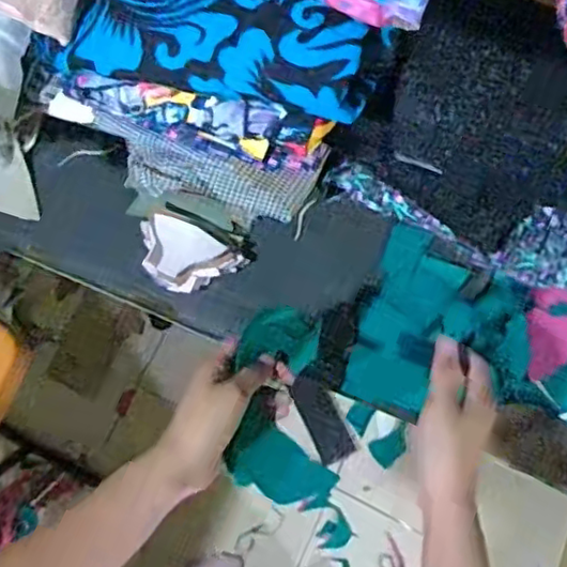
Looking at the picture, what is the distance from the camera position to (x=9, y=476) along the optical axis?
1236 millimetres

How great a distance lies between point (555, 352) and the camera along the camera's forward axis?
0.697 m

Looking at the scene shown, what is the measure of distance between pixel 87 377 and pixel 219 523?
371mm

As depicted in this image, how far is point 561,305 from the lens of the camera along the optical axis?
0.687 metres

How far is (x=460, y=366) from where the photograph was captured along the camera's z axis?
527 millimetres

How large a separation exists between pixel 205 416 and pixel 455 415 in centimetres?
18.0

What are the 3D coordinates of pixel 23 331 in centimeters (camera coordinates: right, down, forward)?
(-49.9, 8.6, 132.0)

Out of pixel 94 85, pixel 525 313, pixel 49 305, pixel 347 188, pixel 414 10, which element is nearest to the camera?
pixel 414 10

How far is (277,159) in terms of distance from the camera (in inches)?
16.94

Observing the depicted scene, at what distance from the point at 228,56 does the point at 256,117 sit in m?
0.043

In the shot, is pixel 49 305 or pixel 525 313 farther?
pixel 49 305

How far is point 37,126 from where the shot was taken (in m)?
0.750

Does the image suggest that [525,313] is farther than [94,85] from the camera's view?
Yes

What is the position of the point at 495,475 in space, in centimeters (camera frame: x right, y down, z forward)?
(39.2, 34.6, 129.6)

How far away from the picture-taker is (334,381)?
129.3 cm

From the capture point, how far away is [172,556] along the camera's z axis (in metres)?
1.266

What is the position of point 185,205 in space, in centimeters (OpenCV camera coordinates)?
(-10.4, -8.5, 71.6)

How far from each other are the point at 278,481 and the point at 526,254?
3.143 feet

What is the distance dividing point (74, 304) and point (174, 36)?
3.493ft

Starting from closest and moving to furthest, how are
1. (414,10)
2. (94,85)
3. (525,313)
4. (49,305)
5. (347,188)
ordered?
(414,10)
(94,85)
(347,188)
(525,313)
(49,305)

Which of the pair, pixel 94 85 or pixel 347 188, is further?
pixel 347 188

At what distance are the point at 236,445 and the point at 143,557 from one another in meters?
0.832

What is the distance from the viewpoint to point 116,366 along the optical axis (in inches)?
53.59
